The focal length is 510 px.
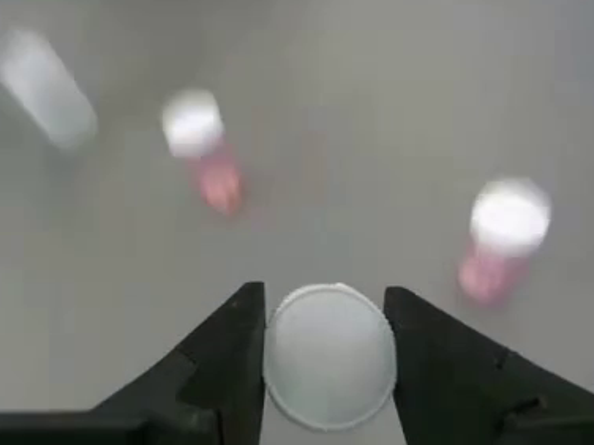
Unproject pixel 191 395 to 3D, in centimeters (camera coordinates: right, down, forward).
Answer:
(-1.3, 2.1, 6.2)

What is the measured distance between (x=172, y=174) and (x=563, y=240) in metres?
0.207

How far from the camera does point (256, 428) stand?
9.0 centimetres

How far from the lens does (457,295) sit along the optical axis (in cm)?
23.9

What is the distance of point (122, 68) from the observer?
0.341 metres

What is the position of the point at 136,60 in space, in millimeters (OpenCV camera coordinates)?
(-109, -110, 343)

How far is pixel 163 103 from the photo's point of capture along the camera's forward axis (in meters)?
0.321

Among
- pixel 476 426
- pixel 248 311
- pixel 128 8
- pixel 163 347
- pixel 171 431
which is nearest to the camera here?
pixel 171 431

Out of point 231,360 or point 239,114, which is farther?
point 239,114

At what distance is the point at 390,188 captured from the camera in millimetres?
270

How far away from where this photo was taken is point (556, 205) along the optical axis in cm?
25.4

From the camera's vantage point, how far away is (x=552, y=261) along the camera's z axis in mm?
241

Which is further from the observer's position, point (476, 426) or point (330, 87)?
point (330, 87)

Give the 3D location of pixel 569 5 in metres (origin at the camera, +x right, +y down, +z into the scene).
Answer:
(0.167, -0.133, 0.315)

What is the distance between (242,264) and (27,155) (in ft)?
0.542

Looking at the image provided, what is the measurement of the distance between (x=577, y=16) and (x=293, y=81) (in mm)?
176

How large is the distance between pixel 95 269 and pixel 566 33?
0.303 meters

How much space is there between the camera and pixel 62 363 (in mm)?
247

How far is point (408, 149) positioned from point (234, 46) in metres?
0.139

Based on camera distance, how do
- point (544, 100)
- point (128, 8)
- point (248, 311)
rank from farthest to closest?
point (128, 8), point (544, 100), point (248, 311)

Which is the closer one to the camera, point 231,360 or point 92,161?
point 231,360

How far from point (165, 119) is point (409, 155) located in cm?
15.0

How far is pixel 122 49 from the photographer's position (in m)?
0.350
